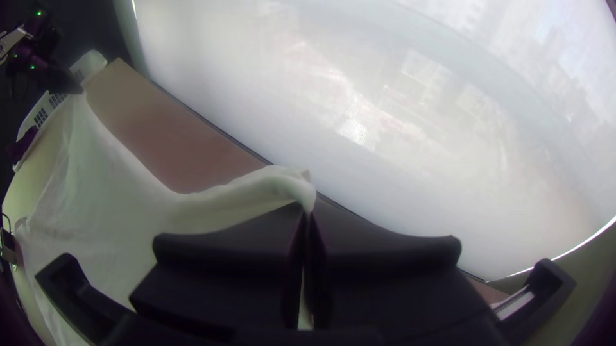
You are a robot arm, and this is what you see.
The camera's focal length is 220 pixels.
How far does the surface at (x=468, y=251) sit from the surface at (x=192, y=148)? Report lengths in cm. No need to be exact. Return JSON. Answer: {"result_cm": 75}
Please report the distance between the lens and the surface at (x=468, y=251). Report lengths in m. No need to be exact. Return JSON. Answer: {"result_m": 0.48}
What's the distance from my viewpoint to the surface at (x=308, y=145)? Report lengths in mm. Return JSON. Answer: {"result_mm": 588}
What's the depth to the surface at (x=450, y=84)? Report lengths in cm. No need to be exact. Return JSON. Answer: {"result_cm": 29}
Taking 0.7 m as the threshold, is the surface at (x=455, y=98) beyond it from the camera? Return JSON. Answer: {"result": false}
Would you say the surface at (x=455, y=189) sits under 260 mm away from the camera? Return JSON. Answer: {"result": false}
